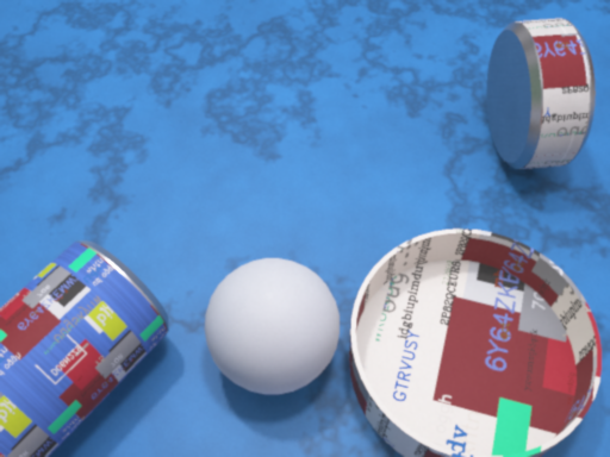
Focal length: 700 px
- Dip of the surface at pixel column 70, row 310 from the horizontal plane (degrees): 13
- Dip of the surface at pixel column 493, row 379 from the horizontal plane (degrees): 0
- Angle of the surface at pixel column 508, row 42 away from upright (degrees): 0
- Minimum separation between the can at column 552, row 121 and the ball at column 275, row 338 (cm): 13.9
